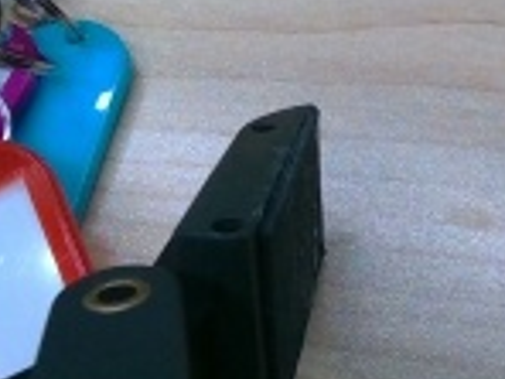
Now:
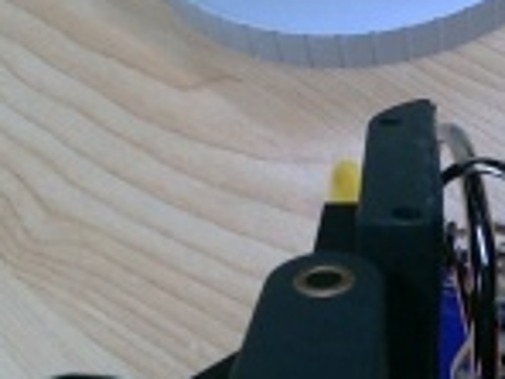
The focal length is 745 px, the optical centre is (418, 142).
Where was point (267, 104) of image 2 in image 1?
out of view
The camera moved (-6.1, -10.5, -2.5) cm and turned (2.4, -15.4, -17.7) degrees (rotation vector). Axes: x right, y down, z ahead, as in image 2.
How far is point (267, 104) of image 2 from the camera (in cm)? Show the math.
Same point in image 1: out of view, so can't triangulate
Depth ≈ 23.1 cm
